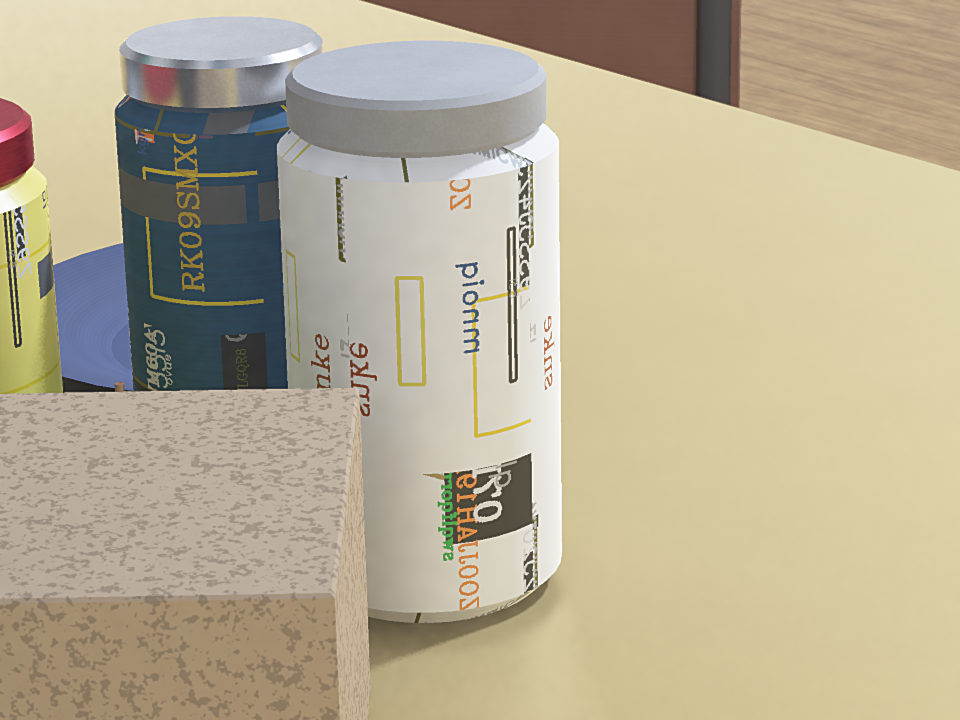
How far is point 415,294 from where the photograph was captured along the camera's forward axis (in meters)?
0.68

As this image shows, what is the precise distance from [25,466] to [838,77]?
179.89 inches

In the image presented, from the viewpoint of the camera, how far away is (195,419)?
63.2cm

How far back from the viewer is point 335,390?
25.55 inches

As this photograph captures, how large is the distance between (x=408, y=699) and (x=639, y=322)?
295 mm

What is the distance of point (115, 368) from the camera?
888 millimetres

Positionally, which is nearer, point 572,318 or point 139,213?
point 139,213

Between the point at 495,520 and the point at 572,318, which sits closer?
the point at 495,520

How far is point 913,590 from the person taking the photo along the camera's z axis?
731mm

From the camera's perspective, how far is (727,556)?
2.475 feet

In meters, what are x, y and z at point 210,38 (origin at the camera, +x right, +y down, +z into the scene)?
(-0.077, -0.092, 0.753)

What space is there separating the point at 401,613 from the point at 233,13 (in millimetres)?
764

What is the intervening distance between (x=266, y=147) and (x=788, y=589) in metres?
0.19

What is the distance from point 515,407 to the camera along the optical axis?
699mm

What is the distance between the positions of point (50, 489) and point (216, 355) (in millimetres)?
165

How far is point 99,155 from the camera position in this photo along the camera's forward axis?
1.16m

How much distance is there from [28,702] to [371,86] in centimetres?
20.4

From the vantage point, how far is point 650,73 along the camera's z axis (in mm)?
2108

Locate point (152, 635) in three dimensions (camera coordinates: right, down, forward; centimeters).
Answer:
(-6.7, 5.7, 54.2)

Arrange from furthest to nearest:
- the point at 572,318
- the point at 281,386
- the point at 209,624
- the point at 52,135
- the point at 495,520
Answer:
the point at 52,135 > the point at 572,318 > the point at 281,386 > the point at 495,520 > the point at 209,624

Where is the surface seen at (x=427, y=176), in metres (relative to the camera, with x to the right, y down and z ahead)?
(-0.013, -0.047, 0.669)

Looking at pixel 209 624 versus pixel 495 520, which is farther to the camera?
pixel 495 520

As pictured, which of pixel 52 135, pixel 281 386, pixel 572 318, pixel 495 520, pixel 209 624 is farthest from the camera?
pixel 52 135
